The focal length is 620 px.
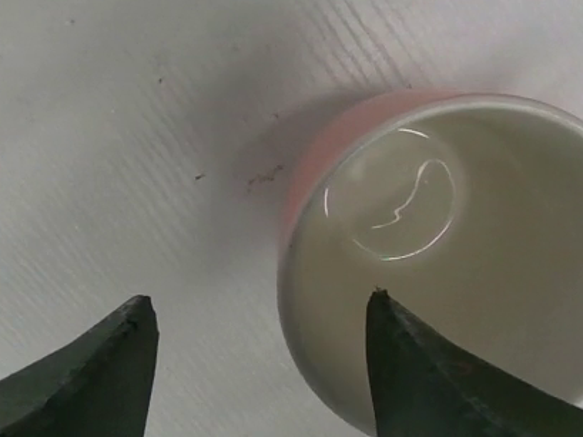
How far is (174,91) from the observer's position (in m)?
0.221

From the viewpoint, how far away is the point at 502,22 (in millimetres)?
216

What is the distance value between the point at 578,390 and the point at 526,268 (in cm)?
4.4

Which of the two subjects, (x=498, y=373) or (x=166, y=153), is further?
(x=166, y=153)

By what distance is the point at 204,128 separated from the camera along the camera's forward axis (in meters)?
0.224

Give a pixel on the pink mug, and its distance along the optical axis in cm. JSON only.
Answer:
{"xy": [515, 255], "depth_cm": 18.3}

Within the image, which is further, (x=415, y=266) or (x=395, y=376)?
(x=415, y=266)

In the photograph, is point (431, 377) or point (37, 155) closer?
point (431, 377)

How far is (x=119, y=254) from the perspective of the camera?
23.6 centimetres

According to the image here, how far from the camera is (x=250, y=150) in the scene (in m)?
0.226

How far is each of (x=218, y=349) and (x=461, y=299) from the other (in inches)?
3.90

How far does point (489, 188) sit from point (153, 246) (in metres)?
0.124

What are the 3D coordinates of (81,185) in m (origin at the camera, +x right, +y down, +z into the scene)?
(-0.079, -0.012, 0.229)

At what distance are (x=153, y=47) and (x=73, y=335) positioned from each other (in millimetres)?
118

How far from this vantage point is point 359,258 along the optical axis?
22.9 centimetres

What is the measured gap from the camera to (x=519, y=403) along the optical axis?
8.3 centimetres

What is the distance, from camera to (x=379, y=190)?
22.8 centimetres

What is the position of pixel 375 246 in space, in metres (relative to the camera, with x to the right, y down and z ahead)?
(0.031, 0.011, 0.231)
